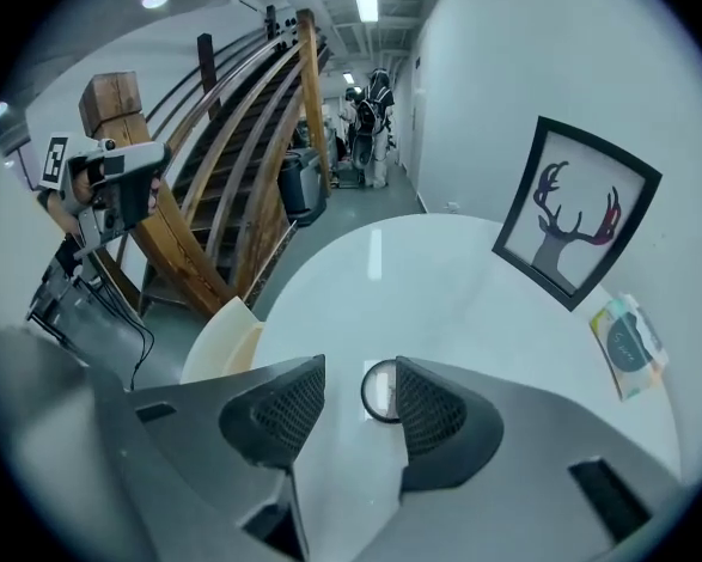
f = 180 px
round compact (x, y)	(380, 391)
